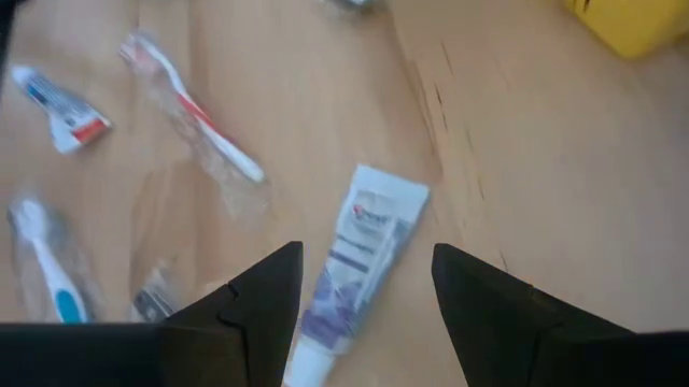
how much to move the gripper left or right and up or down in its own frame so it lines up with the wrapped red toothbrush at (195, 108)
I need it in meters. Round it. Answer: left: 0.10 meters, then up: 0.03 meters
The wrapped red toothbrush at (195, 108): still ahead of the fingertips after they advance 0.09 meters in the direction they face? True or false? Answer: true
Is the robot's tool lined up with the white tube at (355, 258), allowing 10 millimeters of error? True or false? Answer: false
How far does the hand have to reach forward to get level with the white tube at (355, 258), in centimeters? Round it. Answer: 4 centimeters
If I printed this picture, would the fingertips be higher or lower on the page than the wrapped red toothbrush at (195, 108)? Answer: lower
